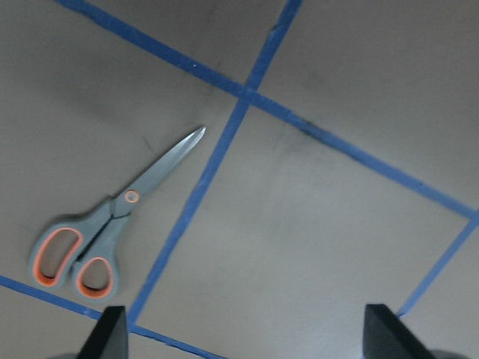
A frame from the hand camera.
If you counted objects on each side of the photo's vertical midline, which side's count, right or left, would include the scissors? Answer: Left
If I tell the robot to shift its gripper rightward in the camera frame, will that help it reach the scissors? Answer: No
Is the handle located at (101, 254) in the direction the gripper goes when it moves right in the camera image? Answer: No
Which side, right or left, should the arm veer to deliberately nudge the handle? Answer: Left
